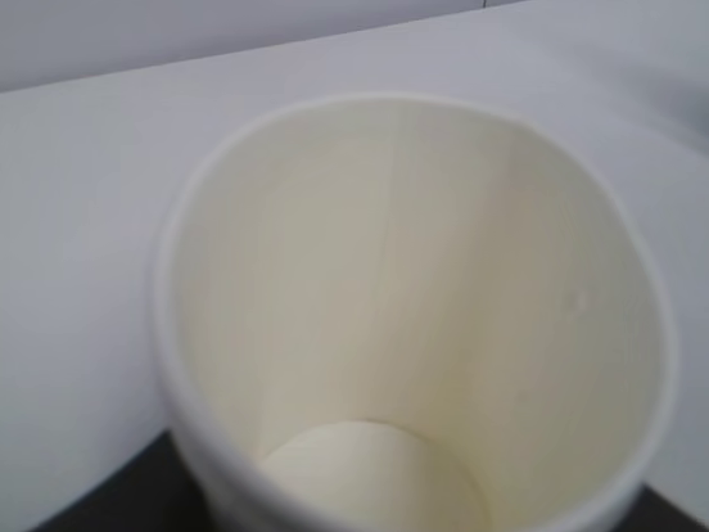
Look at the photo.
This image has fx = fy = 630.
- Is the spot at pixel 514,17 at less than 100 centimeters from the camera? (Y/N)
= Y.
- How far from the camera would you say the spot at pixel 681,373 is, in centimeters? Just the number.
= 17.8
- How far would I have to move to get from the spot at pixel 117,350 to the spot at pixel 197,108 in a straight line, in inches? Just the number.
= 6.1
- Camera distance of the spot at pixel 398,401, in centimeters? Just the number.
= 15.5
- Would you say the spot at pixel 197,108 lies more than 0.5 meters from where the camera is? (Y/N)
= N.
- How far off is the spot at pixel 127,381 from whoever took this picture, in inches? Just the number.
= 6.7
